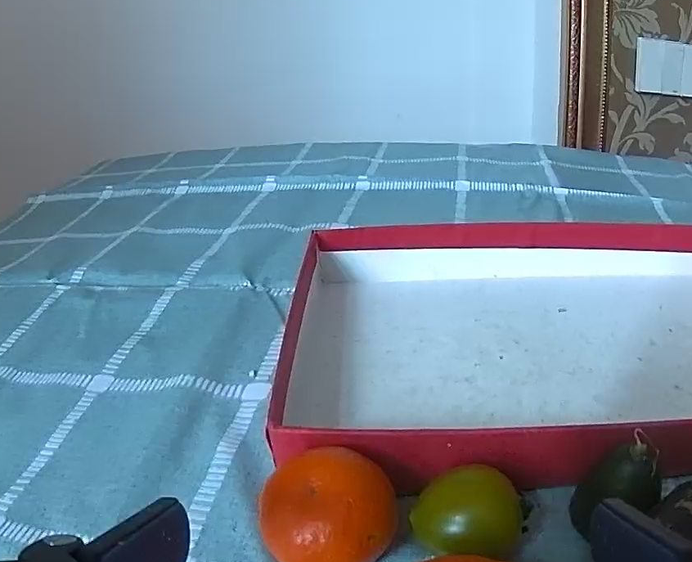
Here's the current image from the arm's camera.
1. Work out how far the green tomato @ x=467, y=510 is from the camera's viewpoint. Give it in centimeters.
17.3cm
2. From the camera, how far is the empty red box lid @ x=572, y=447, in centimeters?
19.7cm
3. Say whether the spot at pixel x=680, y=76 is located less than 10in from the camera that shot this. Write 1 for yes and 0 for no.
0
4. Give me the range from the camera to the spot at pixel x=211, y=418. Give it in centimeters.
26.5cm
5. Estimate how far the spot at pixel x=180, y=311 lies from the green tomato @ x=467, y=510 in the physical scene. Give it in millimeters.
238mm
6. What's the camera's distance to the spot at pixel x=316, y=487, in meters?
0.176m
